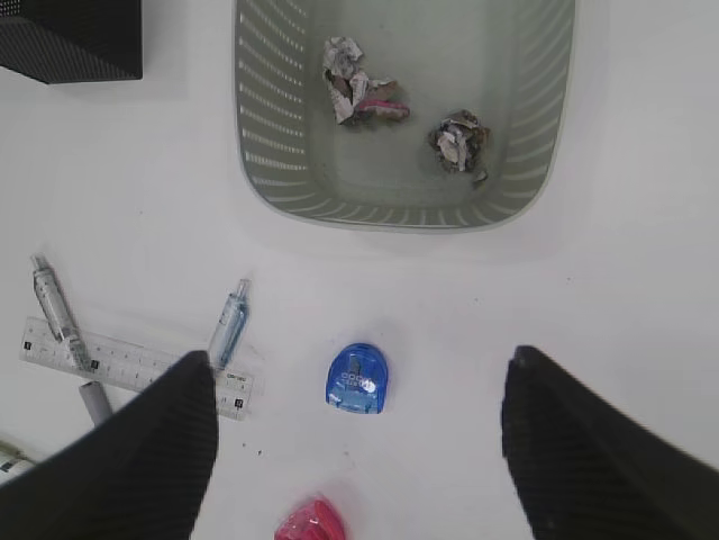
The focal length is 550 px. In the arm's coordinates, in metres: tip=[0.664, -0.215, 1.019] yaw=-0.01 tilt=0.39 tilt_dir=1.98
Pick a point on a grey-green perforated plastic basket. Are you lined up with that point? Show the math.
Grey-green perforated plastic basket: at (485, 56)
Spot straight below the gripper: (409, 262)
Offset right in the image ≈ 0.045 m
Offset up in the image ≈ 0.125 m
Image right, in the arm's axes = (cos(yaw), sin(yaw)) = (cos(-0.01), sin(-0.01)) = (1.000, -0.010)
Image up, in the arm's axes = (-sin(yaw), cos(yaw)) = (0.010, 1.000)
Move = offset right * image right + offset up * image up = 0.045 * (1.000, -0.010) + 0.125 * (0.010, 1.000) = (0.046, 0.125) m
Goal = tip + move = (0.664, -0.215) + (0.046, 0.125) = (0.710, -0.090) m
Distance to move = sqrt(0.046^2 + 0.125^2) = 0.133 m
Lined up (within 0.02 m)? 0.133 >= 0.02, so no
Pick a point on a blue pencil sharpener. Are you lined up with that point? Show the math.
Blue pencil sharpener: at (357, 376)
Spot straight below the gripper: (409, 262)
Offset right in the image ≈ -0.029 m
Offset up in the image ≈ -0.067 m
Image right, in the arm's axes = (cos(yaw), sin(yaw)) = (cos(-0.01), sin(-0.01)) = (1.000, -0.010)
Image up, in the arm's axes = (-sin(yaw), cos(yaw)) = (0.010, 1.000)
Move = offset right * image right + offset up * image up = -0.029 * (1.000, -0.010) + (-0.067) * (0.010, 1.000) = (-0.030, -0.067) m
Goal = tip + move = (0.664, -0.215) + (-0.030, -0.067) = (0.634, -0.282) m
Distance to move = sqrt((-0.030)^2 + (-0.067)^2) = 0.073 m
Lined up (within 0.02 m)? 0.073 >= 0.02, so no
